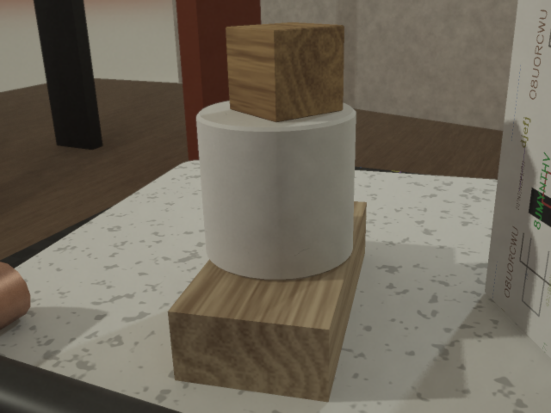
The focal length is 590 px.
Along the camera's viewing axis, the cylinder at (277,192) is twenty-one centimetres out.
The camera is separated from the block at (286,70) by twenty-one centimetres.
The block at (286,70) and the cylinder at (277,192) sit about four centimetres from each other.
